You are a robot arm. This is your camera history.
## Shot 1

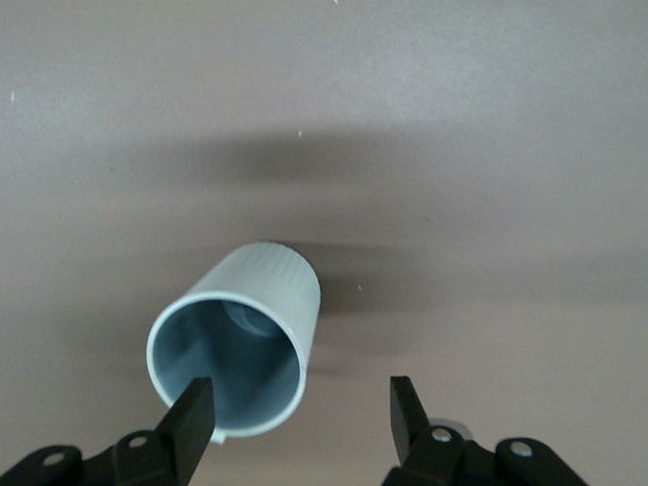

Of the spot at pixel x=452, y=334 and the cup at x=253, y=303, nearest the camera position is the cup at x=253, y=303.
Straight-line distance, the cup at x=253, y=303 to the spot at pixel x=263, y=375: 8.3 cm.
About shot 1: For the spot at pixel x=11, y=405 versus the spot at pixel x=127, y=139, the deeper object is the spot at pixel x=11, y=405.
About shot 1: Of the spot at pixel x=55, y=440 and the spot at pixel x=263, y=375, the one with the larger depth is the spot at pixel x=55, y=440.
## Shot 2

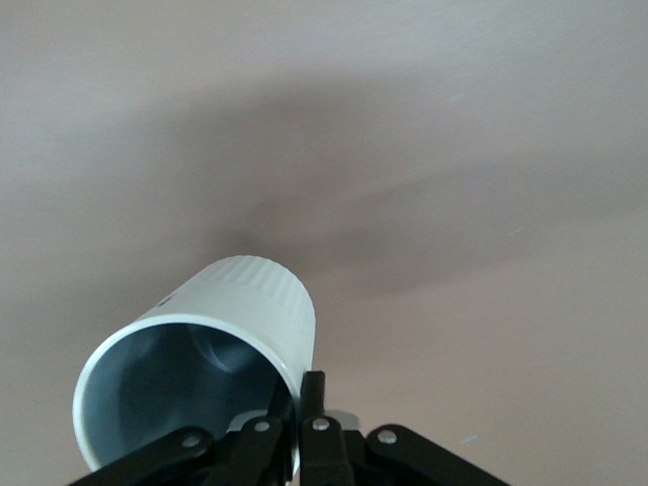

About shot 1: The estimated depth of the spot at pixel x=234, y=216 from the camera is 28.0 cm.
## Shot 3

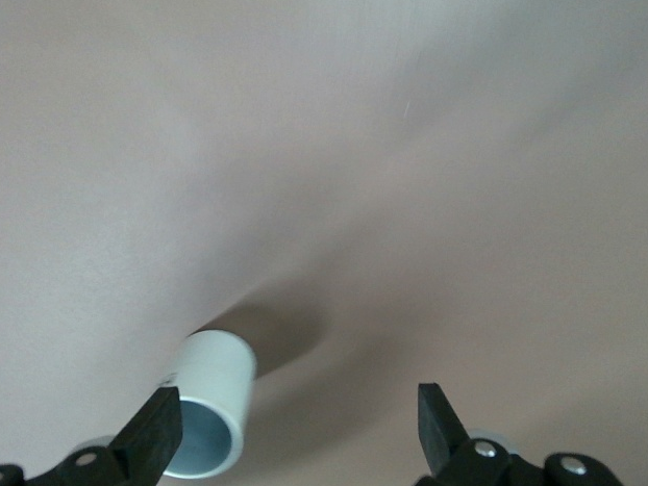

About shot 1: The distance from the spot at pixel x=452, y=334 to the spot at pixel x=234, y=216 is 17.6 cm.
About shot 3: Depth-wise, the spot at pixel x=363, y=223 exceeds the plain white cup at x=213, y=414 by 4.8 cm.
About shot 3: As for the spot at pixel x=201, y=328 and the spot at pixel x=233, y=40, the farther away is the spot at pixel x=201, y=328.
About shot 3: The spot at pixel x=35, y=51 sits 29.9 cm from the camera.
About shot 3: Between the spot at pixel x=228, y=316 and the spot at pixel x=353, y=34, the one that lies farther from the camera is the spot at pixel x=228, y=316.
